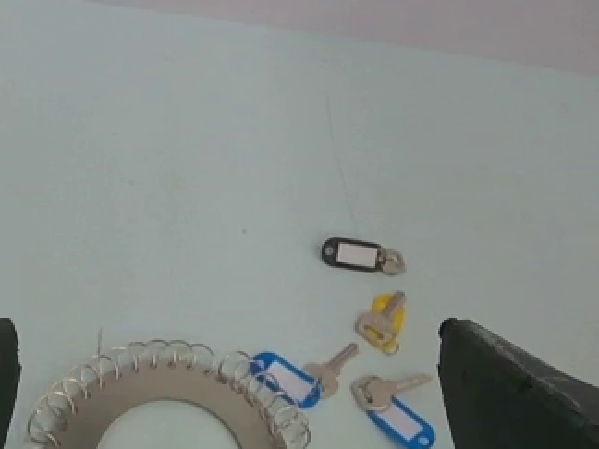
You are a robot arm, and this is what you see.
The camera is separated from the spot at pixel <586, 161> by 70.0 cm.
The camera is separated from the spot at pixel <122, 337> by 44.7 cm.
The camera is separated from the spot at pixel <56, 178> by 52.2 cm.
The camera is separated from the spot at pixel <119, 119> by 58.2 cm.
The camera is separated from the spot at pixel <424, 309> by 52.6 cm.
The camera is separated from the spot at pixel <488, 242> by 59.1 cm.
